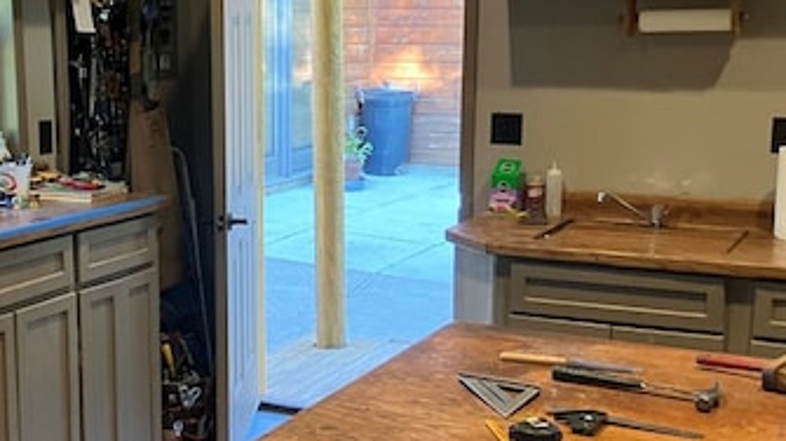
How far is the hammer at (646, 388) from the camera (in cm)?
231.2
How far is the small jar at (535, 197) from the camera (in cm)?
398.4
